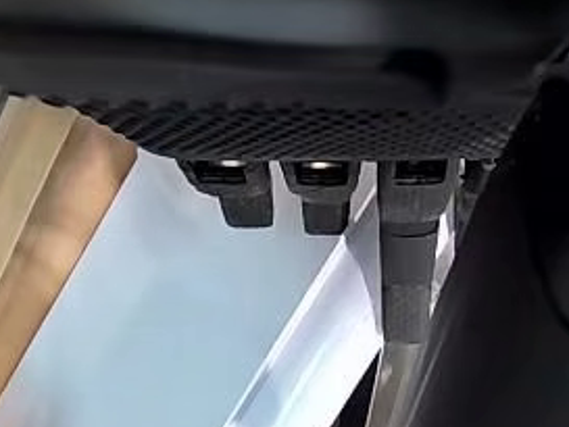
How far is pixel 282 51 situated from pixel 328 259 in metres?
0.16

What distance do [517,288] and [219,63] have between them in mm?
34

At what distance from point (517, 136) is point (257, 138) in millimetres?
39

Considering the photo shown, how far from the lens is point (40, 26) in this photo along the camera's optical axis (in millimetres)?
60

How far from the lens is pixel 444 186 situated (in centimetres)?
14.6

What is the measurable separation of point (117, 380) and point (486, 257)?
282 mm

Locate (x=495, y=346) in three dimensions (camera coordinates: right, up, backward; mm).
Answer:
(20, -13, -57)

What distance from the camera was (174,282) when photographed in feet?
1.01

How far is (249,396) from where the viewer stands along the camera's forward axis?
216 mm

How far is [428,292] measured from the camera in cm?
17.9

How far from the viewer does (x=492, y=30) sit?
0.05m

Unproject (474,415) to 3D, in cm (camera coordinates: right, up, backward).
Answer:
(1.9, -2.0, -6.0)

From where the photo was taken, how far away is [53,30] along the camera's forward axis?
6.0 cm

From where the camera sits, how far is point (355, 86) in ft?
0.20

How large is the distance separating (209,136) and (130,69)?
29mm

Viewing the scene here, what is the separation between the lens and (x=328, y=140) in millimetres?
88

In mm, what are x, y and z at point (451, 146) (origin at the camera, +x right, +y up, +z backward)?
(23, 9, -86)

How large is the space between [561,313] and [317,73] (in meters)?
0.03
